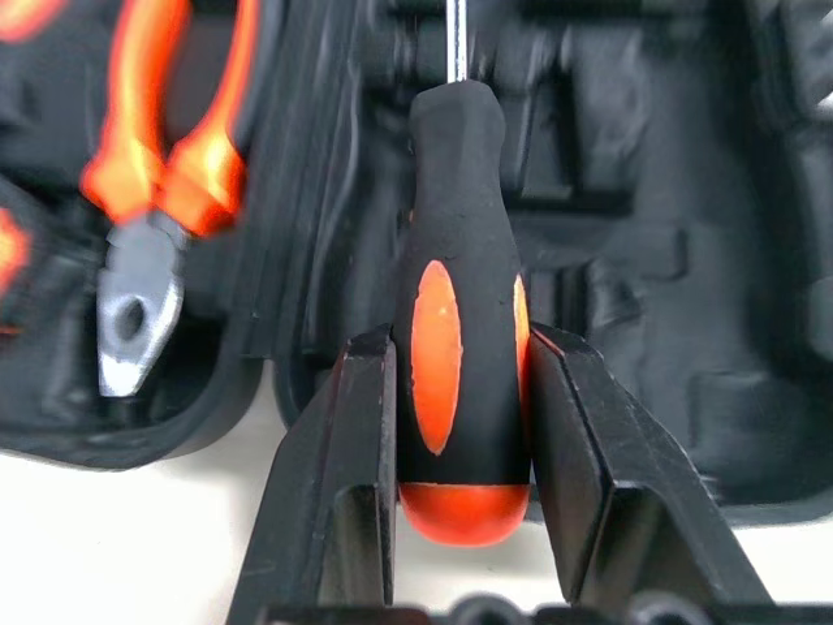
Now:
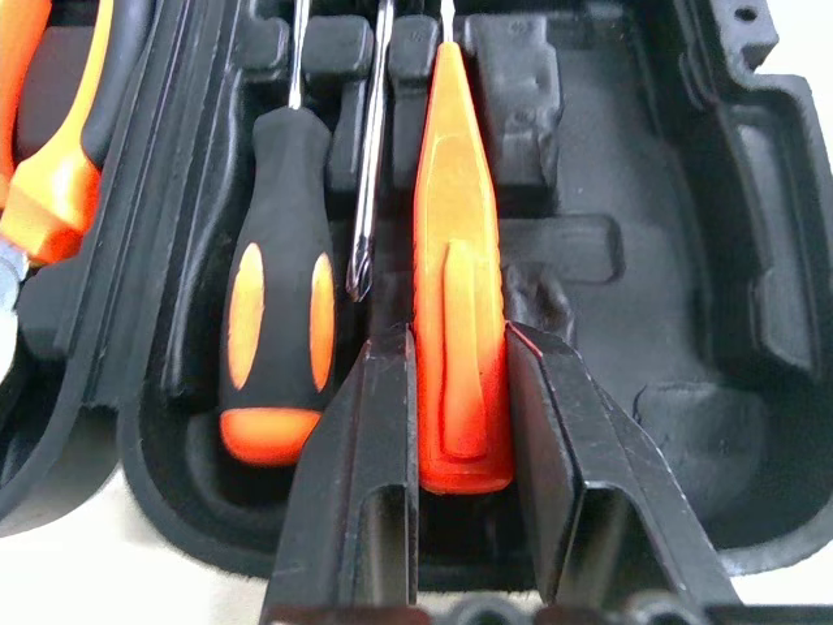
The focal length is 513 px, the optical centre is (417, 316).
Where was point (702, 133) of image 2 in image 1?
[770, 152]
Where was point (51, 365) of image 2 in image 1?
[209, 321]
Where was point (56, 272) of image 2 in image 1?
[210, 244]
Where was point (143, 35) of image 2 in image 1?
[278, 37]
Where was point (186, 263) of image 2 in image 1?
[320, 243]
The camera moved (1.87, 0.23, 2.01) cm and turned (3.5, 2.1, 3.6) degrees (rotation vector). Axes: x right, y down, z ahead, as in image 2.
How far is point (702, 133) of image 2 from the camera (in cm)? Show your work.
Same point in image 1: (770, 152)
Lens distortion: small
Corrected for the turn = (770, 152) rotated by (-3.5, -2.1, -3.6) degrees = (727, 169)
Parallax in y = 169 - 133 = 36 px
Pixels from centre = 169 - 316 = -147 px
Depth = (focal length * move down - pixels from centre * move ahead) / parallax = (513 * 0.23 - (-147) * 2.01) / 36 = (117.99 - (-295.47)) / 36 = 413.46 / 36 = 11.5 cm
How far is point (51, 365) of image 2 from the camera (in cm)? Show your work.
Same point in image 1: (209, 321)
Lens distortion: small
Corrected for the turn = (209, 321) rotated by (-3.5, -2.1, -3.6) degrees = (188, 367)
Parallax in x = 188 - 51 = 137 px
Pixels from centre = 188 - 417 = -229 px
Depth = (focal length * move right - pixels from centre * move ahead) / parallax = (513 * 1.87 - (-229) * 2.01) / 137 = (959.31 - (-460.29)) / 137 = 1419.6 / 137 = 10.4 cm
